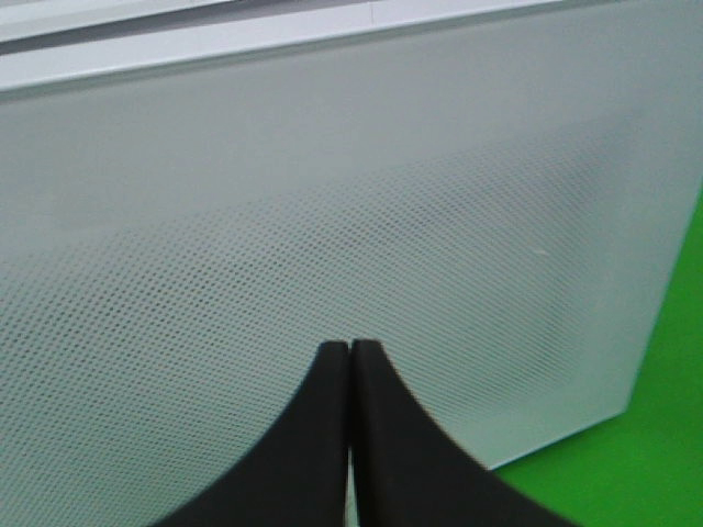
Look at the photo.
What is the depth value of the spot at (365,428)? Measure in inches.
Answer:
Estimated at 3.4 in.
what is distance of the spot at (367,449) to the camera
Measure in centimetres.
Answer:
Maybe 8.0 cm.
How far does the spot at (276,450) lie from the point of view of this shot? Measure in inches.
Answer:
Roughly 3.0 in.
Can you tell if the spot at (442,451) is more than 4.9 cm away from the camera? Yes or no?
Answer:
Yes.
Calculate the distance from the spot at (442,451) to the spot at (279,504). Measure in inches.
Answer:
Straight line: 1.0 in.
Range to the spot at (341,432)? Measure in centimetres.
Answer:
Maybe 8.5 cm.
